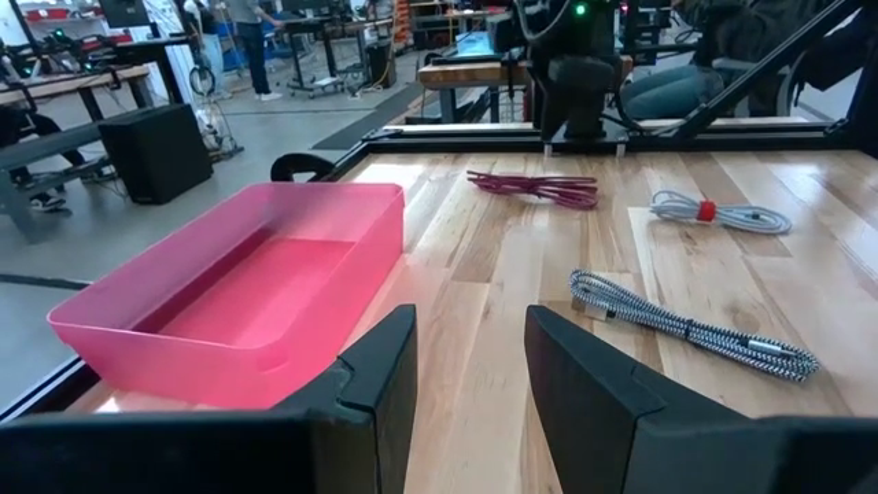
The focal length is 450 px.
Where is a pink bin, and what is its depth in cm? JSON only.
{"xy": [247, 297], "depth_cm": 41.0}
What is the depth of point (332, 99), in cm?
515.8
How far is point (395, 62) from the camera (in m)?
5.02
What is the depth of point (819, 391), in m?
0.26
